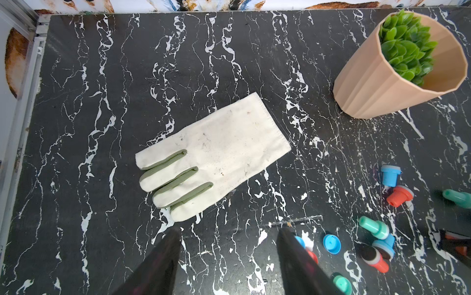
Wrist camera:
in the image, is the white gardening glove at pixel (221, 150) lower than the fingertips no
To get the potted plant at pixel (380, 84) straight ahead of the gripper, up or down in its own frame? up
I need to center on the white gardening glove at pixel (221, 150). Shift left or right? left
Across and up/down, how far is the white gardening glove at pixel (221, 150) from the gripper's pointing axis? left: 0.6 inches, down: 2.1 inches
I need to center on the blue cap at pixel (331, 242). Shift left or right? right
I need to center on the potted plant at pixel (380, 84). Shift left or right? right
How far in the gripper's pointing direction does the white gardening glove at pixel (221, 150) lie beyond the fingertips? about 7.7 inches
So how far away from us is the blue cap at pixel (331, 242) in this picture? about 10.8 inches
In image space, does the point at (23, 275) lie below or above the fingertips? below
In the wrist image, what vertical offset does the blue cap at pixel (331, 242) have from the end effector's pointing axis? down: 6.8 inches
